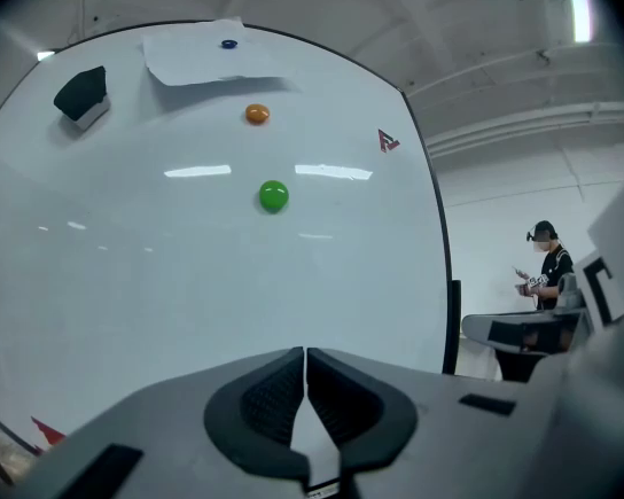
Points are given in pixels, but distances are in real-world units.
The distance of the spot at pixel (203, 244) from the spot at pixel (238, 224) is about 1.5 inches.
Comparing how far the spot at pixel (228, 330) and the spot at pixel (238, 224) are from the camera, the farther is the spot at pixel (238, 224).
The distance separating the spot at pixel (201, 296) and the spot at pixel (228, 330) is roughly 1.5 inches.
